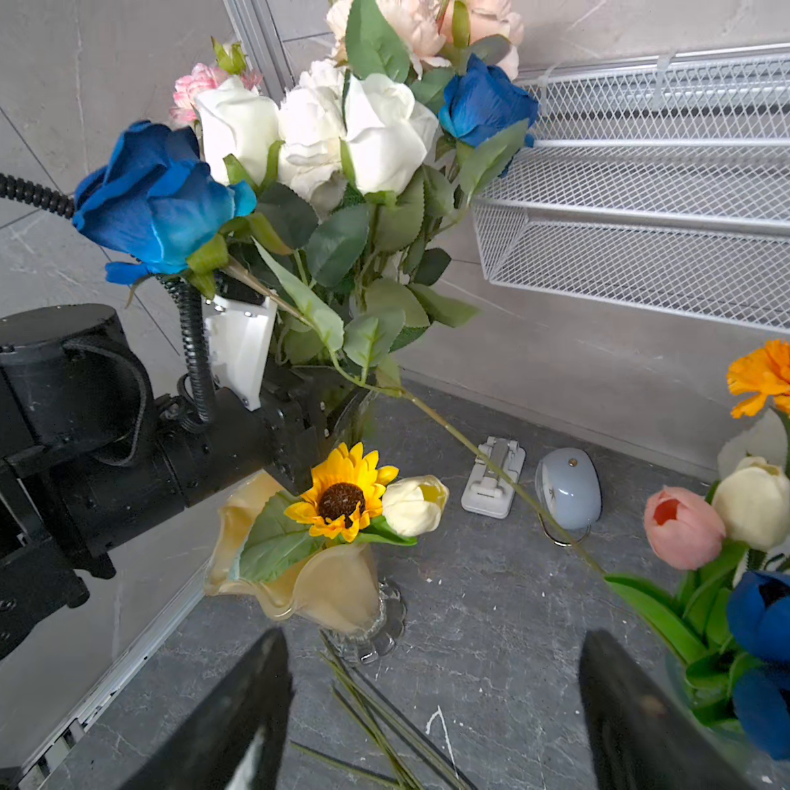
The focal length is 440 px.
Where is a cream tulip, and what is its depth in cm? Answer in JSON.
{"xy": [413, 505], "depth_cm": 26.8}
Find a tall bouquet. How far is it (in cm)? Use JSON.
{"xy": [353, 226], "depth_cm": 21.6}
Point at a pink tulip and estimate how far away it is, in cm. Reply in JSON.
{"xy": [681, 527], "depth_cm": 21.1}
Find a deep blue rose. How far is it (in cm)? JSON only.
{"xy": [155, 199], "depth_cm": 16.9}
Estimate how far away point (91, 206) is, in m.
0.17
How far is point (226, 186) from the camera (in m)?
0.19
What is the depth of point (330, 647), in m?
0.52
